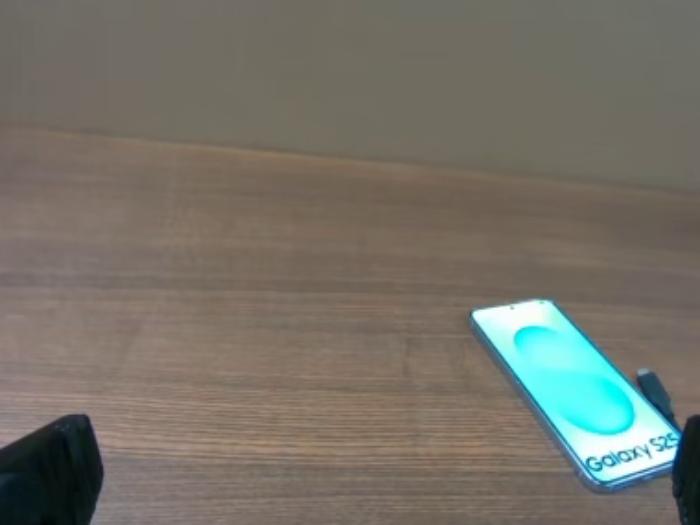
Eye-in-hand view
Quick question, how long is the phone located at (618, 439)? Tell me briefly.
Answer:
I make the phone located at (618, 439) about 5.6 inches.
